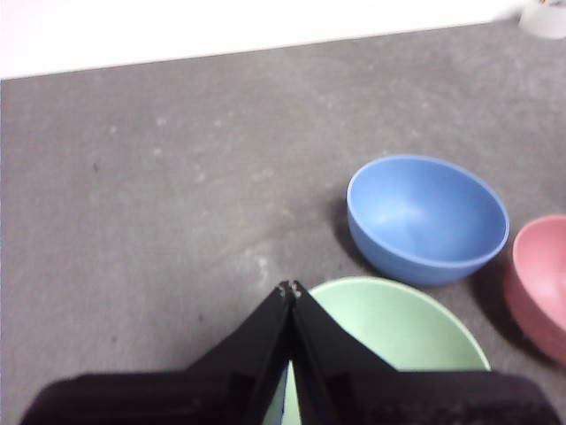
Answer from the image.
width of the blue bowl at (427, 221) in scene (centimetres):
14.7
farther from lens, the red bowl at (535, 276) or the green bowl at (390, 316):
red bowl
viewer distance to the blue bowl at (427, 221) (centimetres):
45.2
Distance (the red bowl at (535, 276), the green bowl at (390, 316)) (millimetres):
187
